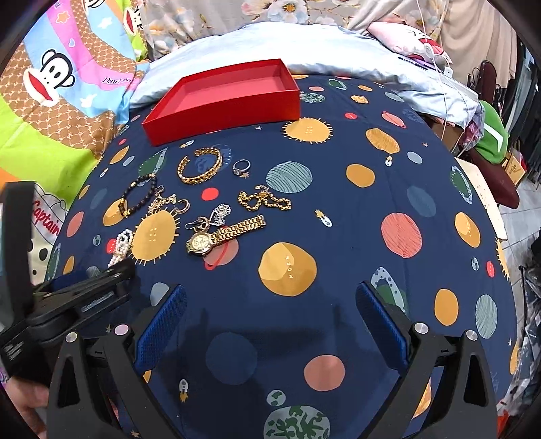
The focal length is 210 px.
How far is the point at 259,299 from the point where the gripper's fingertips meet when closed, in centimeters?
3.7

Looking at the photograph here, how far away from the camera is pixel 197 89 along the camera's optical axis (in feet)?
1.332

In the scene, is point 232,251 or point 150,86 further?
point 150,86

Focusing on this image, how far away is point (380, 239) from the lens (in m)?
0.174

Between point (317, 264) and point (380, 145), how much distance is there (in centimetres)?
19.5

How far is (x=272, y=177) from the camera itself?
22.4 cm

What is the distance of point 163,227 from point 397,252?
23.4 centimetres

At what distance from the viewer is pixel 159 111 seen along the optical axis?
29.5 centimetres

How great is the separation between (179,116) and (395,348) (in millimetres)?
335

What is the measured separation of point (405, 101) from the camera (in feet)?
1.367

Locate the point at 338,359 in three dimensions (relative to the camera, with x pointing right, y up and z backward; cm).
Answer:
(4.9, -9.8, -12.7)

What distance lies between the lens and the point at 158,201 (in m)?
0.224

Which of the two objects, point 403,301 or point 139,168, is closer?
point 403,301

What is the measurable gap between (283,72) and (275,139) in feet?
0.758

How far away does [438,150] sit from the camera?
240 millimetres

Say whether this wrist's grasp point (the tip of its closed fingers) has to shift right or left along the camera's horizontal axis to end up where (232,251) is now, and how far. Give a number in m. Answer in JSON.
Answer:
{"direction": "left", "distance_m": 0.036}

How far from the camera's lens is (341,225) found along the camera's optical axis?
18.5cm

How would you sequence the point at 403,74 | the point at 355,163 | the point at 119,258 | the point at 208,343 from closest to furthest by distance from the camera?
1. the point at 208,343
2. the point at 119,258
3. the point at 355,163
4. the point at 403,74

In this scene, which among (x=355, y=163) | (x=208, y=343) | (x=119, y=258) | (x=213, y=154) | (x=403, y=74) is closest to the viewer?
(x=208, y=343)

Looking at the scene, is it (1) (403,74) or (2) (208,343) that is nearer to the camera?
(2) (208,343)

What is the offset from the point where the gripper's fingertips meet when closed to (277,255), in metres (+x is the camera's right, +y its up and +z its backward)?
(0.004, 0.012, -0.047)

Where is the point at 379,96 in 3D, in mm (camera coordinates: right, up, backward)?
(232, 282, -341)

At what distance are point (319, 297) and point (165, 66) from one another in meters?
0.911

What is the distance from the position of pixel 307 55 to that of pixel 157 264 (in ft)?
1.987

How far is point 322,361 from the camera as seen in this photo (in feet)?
0.420

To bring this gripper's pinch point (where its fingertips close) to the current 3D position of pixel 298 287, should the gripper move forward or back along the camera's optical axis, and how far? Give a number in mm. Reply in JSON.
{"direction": "forward", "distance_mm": 31}

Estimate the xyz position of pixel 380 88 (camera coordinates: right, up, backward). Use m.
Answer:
(0.260, 0.331, -0.370)
